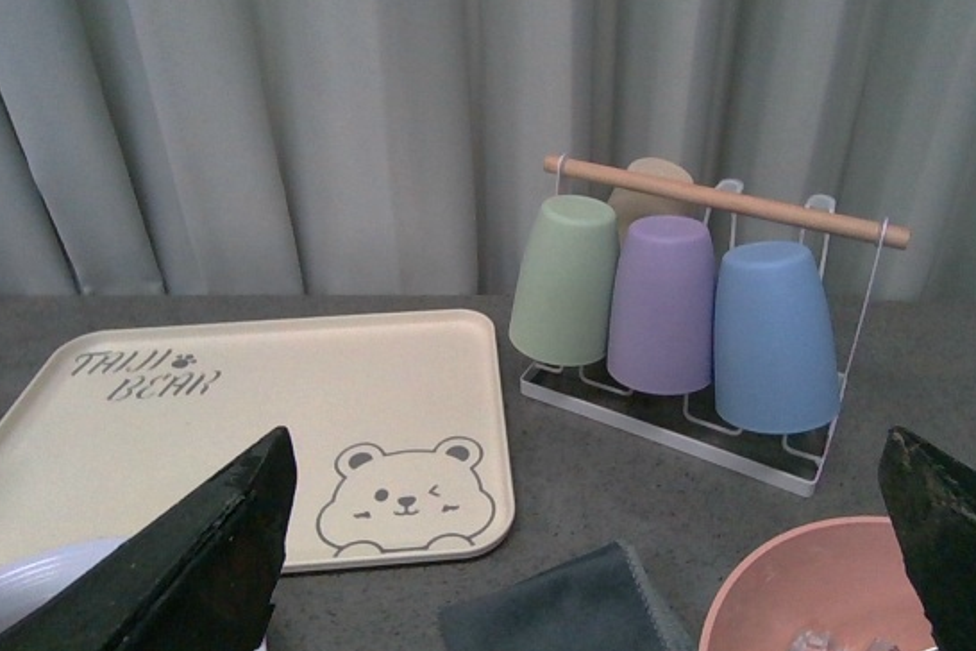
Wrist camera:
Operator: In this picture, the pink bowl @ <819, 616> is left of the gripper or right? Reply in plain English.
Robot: The pink bowl @ <819, 616> is positioned to the gripper's right.
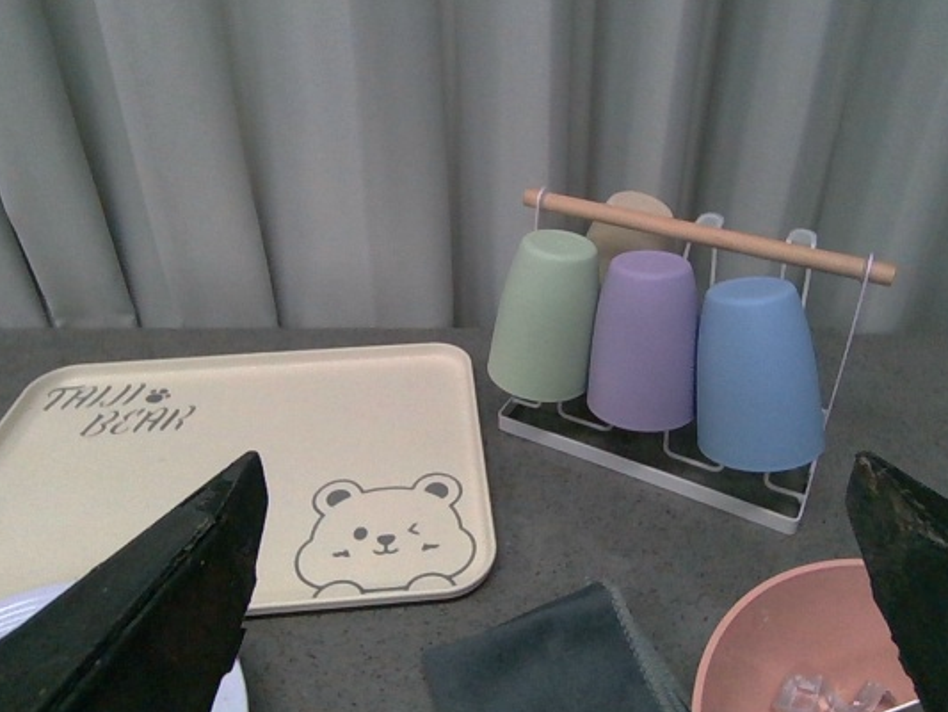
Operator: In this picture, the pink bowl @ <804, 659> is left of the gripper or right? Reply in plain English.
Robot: The pink bowl @ <804, 659> is positioned to the gripper's right.
